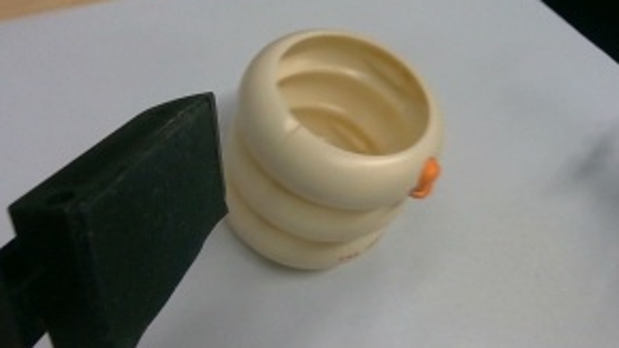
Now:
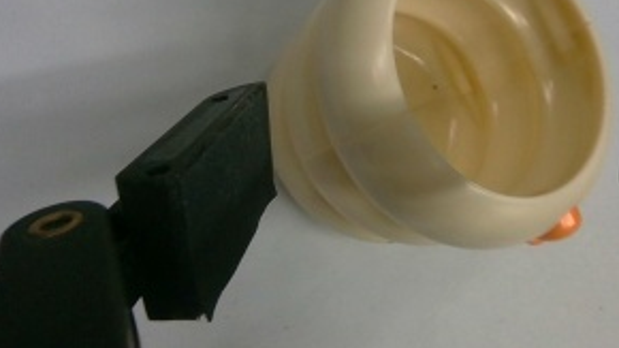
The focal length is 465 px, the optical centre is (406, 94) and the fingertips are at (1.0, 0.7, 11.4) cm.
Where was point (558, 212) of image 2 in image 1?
[420, 163]
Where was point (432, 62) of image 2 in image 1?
[334, 139]
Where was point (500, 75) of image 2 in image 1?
[378, 123]
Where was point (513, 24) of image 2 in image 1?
[362, 81]
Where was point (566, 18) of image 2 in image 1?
[393, 66]
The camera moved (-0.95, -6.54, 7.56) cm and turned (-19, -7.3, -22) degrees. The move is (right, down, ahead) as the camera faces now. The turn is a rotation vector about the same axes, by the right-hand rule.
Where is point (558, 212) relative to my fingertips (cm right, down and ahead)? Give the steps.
In image 1: (420, 163)
Lens distortion: small
Without the rotation = (420, 163) rotated by (19, 7.3, 22) degrees = (481, 23)
Disparity in y = 23 − 212 = -189 px
Pixels from centre = 23 − 94 = -71 px
Depth = (focal length × move down − pixels from centre × move ahead) / disparity = (465 × (-6.54) − (-71) × 7.56) / (-189) = (-3041.1 − (-536.76)) / (-189) = -2504.34 / (-189) = 13.3 cm
Right of the camera = (x − centre x) × depth / focal length = (558 − 406) × 13.3 / 465 = 4.3 cm
Down from the camera = (y − centre y) × depth / focal length = (212 − 94) × 13.3 / 465 = 3.4 cm
Offset = (right, down, depth) − fingertips = (4.3, 3.4, 13.3) − (1.0, 0.7, 11.4) = (3.3, 2.7, 1.9) cm
Is that point where the fingertips would close? no
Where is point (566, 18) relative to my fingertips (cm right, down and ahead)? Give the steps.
In image 1: (393, 66)
Lens distortion: small
Without the rotation = (393, 66) rotated by (19, 7.3, 22) degrees = (497, -86)
Disparity in y = -86 − 18 = -104 px
Pixels from centre = -86 − 94 = -180 px
Depth = (focal length × move down − pixels from centre × move ahead) / disparity = (465 × (-6.54) − (-180) × 7.56) / (-104) = (-3041.1 − (-1360.8)) / (-104) = -1680.3 / (-104) = 16.2 cm
Right of the camera = (x − centre x) × depth / focal length = (566 − 406) × 16.2 / 465 = 5.6 cm
Down from the camera = (y − centre y) × depth / focal length = (18 − 94) × 16.2 / 465 = -2.6 cm
Offset = (right, down, depth) − fingertips = (5.6, -2.6, 16.2) − (1.0, 0.7, 11.4) = (4.6, -3.3, 4.8) cm
Is that point where the fingertips would close? no
